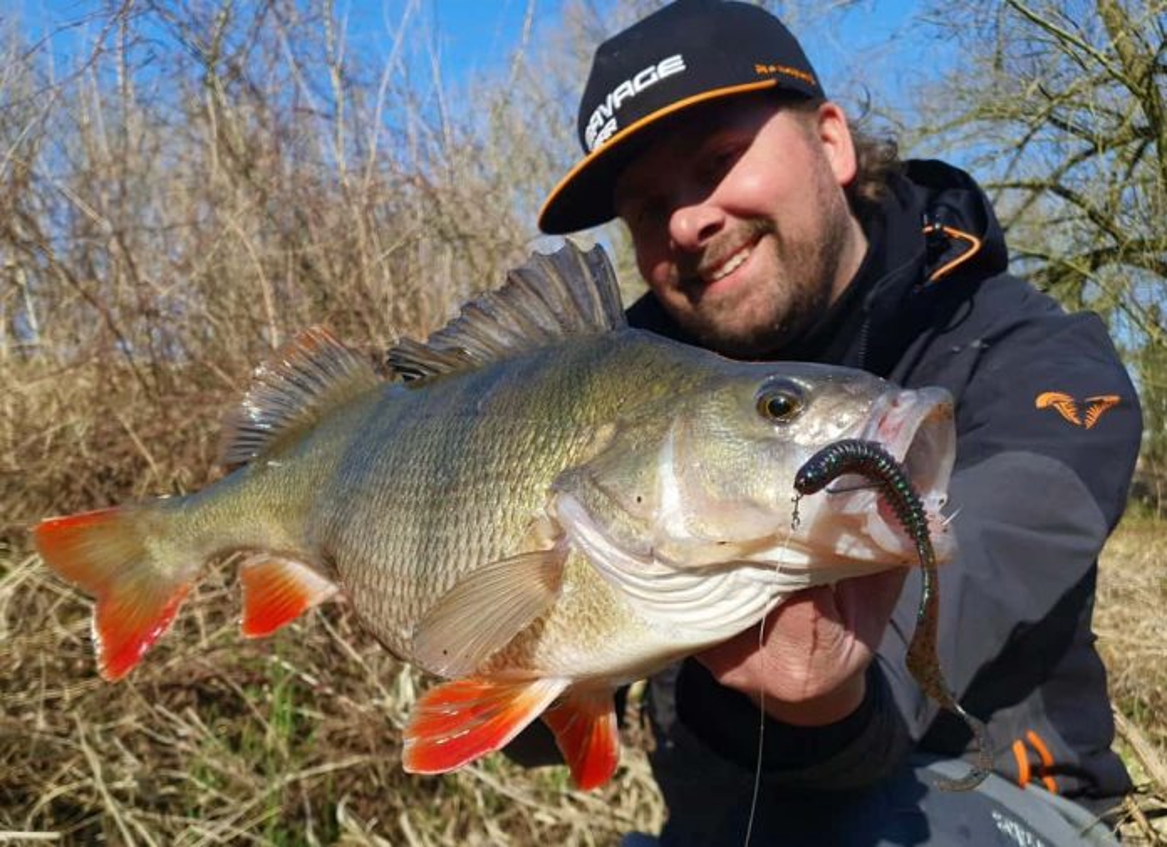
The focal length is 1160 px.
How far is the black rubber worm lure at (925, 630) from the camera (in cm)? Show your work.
Endpoints: (832, 441), (992, 766)
True size: about 9.7 cm
Apparent size = sqrt((992 - 832)^2 + (766 - 441)^2) = 362 px
Distance = focal length * true size / apparent size = 1160 * 9.7 / 362 = 31.1 cm
